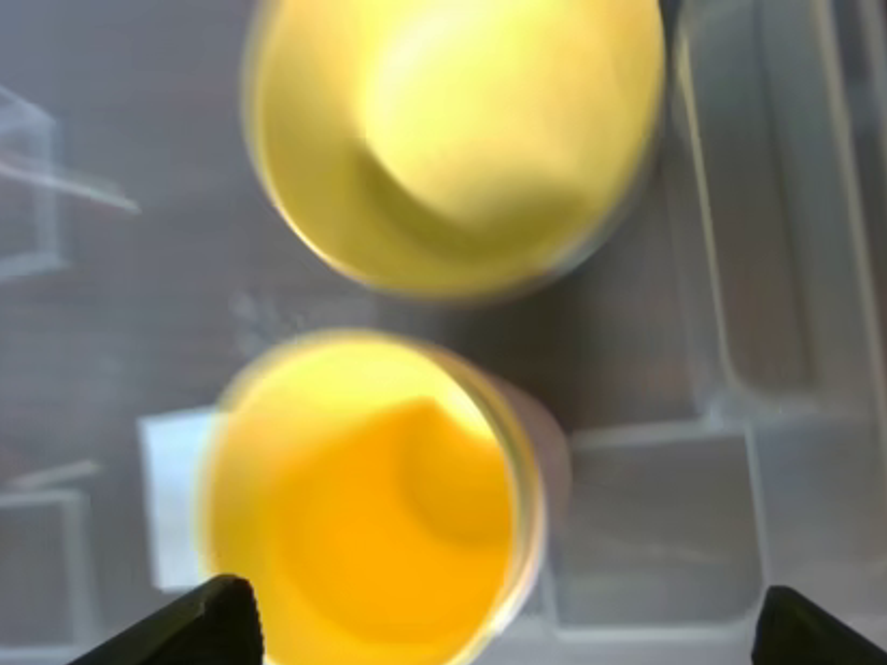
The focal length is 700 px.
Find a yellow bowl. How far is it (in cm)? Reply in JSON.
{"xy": [382, 496], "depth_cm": 21.3}
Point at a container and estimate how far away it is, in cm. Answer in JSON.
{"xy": [726, 362], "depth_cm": 23.4}
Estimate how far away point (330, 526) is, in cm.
19.2
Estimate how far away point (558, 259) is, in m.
0.186
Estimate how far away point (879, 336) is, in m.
0.222
